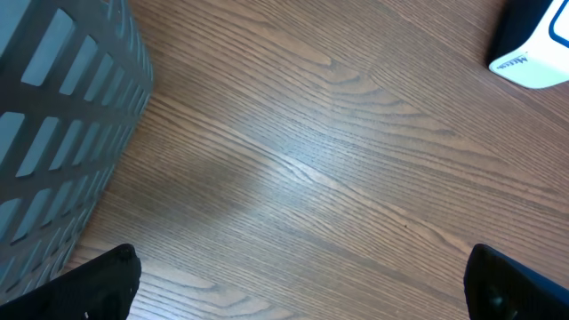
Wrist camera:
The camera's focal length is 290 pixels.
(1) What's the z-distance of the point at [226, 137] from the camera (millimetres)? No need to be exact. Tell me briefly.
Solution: Looks like 313 mm.
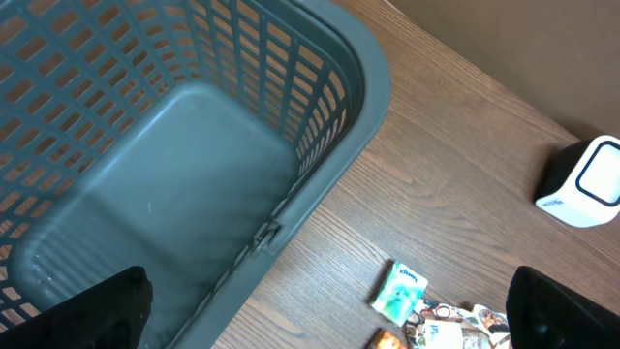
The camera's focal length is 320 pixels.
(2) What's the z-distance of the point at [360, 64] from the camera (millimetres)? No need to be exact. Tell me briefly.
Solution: Looks like 222 mm.
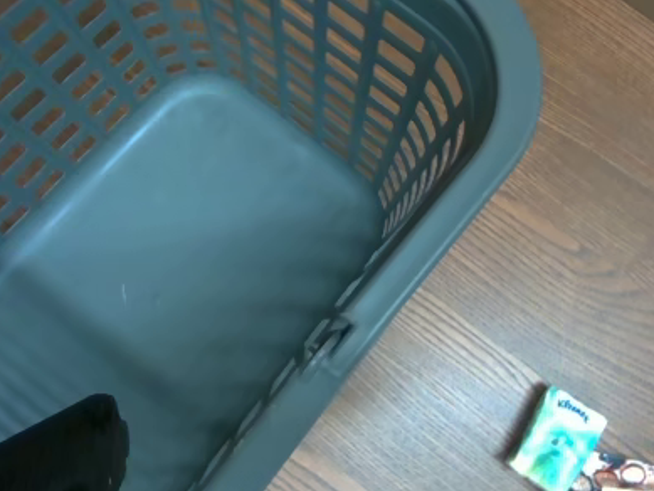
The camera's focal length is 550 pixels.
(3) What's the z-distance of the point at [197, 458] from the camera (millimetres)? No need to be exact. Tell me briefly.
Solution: Looks like 428 mm.
